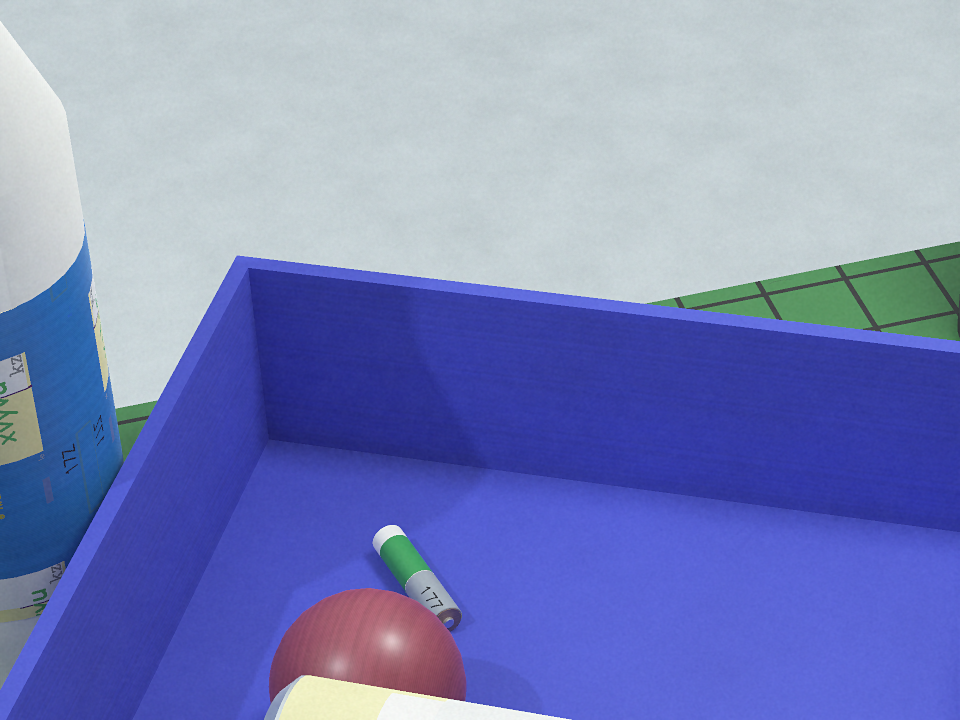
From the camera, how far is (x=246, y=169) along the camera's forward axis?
88.28 inches

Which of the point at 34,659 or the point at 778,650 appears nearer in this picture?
the point at 34,659

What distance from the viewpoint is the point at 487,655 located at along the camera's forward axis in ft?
2.747

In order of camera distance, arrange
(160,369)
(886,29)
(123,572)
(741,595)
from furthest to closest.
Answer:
(886,29) → (160,369) → (741,595) → (123,572)

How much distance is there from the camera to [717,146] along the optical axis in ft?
7.342

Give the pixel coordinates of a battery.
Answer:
[415, 575]

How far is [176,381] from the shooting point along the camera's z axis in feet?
2.736

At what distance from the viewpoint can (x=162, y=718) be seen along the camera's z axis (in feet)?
2.698

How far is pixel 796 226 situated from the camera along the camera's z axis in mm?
2146

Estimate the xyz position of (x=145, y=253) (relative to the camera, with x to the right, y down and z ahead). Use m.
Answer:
(-0.264, -0.084, 2.157)

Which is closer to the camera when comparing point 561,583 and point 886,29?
point 561,583

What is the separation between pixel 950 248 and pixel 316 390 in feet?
0.815

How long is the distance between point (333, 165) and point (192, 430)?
1409 mm

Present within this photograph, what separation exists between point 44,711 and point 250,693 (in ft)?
0.305

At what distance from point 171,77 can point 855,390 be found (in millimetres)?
1579

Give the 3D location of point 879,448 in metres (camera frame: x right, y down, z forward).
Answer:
(0.125, 0.028, 0.858)

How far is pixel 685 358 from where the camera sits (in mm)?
856

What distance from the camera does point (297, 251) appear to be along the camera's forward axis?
7.052 feet
